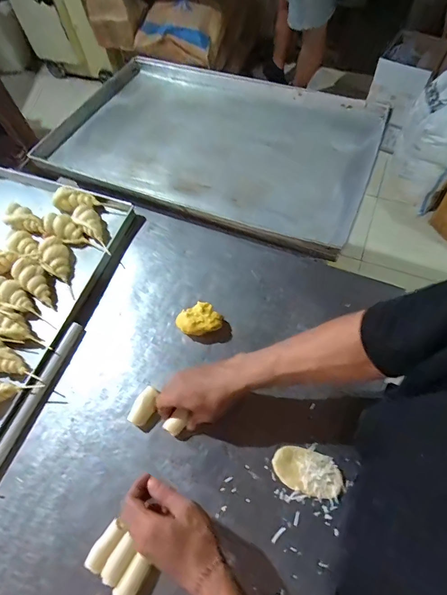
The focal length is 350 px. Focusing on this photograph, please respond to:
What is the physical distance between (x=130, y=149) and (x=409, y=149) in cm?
126.9

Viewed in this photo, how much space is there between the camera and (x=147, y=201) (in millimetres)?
750

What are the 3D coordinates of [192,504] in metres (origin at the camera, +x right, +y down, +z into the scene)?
(-0.036, 0.237, 0.406)

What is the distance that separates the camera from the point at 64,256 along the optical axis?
665 millimetres

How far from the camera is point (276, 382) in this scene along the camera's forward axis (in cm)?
44.2

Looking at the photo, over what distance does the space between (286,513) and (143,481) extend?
20.5 cm

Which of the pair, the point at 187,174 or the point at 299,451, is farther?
the point at 187,174

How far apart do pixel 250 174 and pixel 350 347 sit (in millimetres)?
492

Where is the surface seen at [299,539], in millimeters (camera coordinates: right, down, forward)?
(101, 321, 469)

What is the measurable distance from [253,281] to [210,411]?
10.07 inches

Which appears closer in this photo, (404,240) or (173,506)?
(173,506)

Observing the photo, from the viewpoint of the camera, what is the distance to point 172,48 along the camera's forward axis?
1.960 metres

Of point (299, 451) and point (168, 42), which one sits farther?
point (168, 42)

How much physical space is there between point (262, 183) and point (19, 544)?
2.425 ft

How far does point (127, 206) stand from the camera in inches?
28.42

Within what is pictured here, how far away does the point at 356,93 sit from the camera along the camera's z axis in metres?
2.112

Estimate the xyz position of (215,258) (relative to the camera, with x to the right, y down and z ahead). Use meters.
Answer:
(-0.016, -0.075, 0.671)

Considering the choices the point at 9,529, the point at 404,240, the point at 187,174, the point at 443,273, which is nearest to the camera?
the point at 9,529

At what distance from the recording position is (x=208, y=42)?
1.854 metres

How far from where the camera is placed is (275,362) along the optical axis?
44.1cm

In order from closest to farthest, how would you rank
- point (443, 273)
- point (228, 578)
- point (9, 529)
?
1. point (228, 578)
2. point (9, 529)
3. point (443, 273)

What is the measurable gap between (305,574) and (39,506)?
379 mm

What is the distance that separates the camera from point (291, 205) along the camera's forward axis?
714 mm
